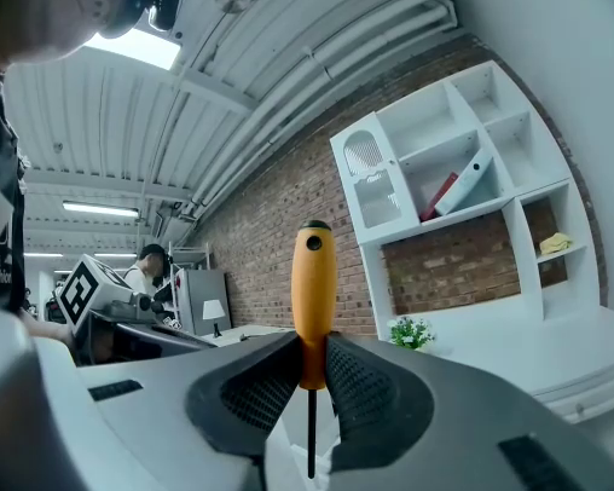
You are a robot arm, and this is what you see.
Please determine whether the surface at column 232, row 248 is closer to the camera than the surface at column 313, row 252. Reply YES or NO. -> NO.
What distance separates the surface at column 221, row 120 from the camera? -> 5.4 feet.
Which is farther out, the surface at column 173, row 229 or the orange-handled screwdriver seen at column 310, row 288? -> The surface at column 173, row 229.
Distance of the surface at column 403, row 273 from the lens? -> 3.3 feet.
